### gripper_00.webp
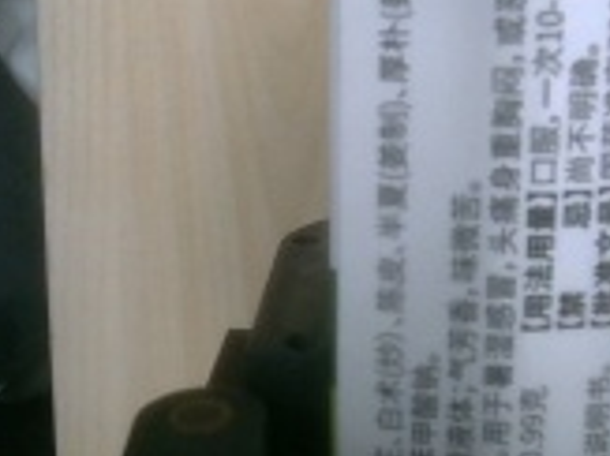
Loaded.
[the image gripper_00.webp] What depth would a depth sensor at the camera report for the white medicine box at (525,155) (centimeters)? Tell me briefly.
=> Depth: 6.0 cm.
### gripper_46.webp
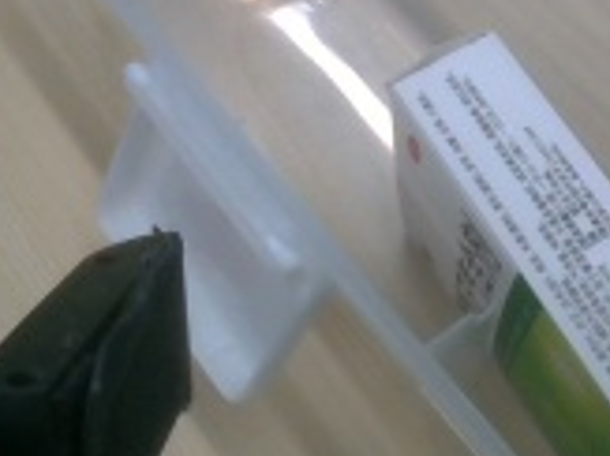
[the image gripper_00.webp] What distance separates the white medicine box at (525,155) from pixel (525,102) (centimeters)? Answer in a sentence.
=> They're about 0.4 cm apart.
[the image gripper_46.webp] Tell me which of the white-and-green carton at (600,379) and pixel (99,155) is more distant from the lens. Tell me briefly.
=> Pixel (99,155), by depth.
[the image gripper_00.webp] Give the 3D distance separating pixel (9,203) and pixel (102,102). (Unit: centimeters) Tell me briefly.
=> ~10.7 cm
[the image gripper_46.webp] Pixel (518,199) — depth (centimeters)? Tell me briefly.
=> Close to 16.0 cm.
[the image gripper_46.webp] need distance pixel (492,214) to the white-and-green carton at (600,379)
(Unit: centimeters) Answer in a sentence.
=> That's roughly 3.8 cm.
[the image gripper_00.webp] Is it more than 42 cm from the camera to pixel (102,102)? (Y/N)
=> N.
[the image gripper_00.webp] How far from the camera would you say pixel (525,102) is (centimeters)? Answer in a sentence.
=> Pixel (525,102) sits about 5.9 cm away.
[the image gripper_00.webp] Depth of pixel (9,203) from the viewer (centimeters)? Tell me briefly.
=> Roughly 30.1 cm.
